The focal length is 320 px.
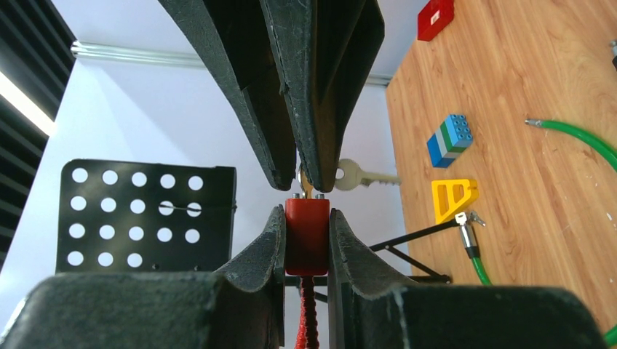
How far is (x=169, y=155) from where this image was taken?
836 millimetres

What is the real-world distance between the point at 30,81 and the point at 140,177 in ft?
8.50

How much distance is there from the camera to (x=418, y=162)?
0.78 meters

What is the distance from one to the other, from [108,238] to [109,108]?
53.4cm

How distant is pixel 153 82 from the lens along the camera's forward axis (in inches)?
36.06

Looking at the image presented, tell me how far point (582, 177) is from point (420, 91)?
1.521 feet

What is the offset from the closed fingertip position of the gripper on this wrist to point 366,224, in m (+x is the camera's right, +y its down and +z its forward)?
(0.141, 0.109, 0.700)

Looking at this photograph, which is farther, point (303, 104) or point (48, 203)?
point (48, 203)

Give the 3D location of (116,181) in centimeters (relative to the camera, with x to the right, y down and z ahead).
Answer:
(-30.5, 0.6, 48.2)

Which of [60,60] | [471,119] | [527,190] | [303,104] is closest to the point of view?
[303,104]

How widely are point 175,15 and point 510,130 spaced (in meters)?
0.53

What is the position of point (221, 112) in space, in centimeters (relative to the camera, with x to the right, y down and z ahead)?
(-26.9, -19.0, 91.2)

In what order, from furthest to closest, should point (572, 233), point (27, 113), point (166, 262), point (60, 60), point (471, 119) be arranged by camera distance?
point (60, 60) > point (27, 113) > point (471, 119) > point (166, 262) > point (572, 233)

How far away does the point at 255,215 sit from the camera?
813 millimetres

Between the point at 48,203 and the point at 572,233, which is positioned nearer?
the point at 572,233

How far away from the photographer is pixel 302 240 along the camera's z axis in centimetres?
12.2

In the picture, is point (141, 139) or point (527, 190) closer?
point (527, 190)

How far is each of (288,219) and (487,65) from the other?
574 millimetres

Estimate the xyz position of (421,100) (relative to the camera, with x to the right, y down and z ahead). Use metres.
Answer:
(0.267, -0.192, 0.782)

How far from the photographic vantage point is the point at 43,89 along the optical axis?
2380mm

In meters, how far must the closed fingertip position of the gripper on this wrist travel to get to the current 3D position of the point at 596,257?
0.39

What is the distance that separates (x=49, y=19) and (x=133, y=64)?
2.28 m

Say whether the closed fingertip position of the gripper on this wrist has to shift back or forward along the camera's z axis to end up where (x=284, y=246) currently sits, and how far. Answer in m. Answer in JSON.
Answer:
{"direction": "back", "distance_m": 0.042}

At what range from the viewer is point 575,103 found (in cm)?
39.0

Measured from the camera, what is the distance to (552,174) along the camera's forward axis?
1.367 ft

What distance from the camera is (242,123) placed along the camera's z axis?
0.12 metres

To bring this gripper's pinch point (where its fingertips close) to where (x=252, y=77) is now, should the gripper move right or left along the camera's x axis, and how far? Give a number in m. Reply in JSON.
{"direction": "left", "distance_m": 0.022}
